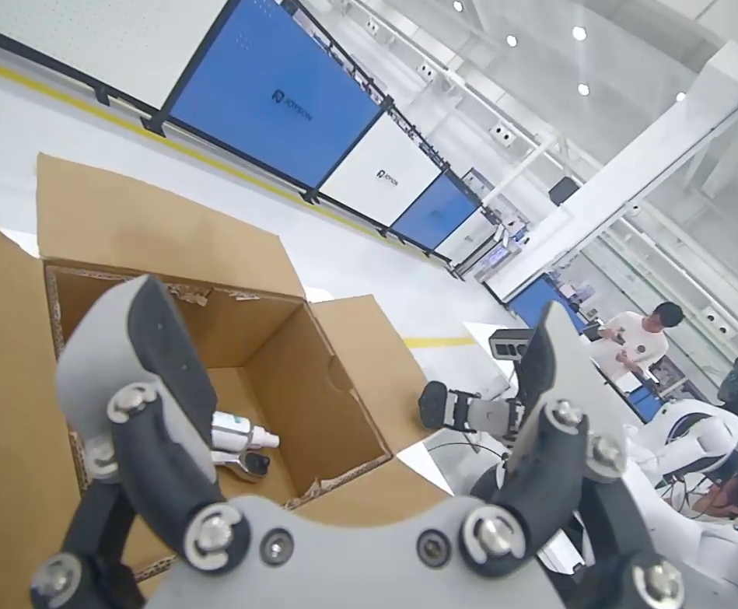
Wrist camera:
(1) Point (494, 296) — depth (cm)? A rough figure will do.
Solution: 786 centimetres.
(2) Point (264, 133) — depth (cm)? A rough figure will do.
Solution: 266 centimetres.
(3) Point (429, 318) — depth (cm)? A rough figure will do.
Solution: 380 centimetres.
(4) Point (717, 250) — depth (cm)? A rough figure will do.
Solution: 750 centimetres.
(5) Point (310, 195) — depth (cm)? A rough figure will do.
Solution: 342 centimetres.
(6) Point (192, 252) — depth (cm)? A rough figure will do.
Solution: 39 centimetres.
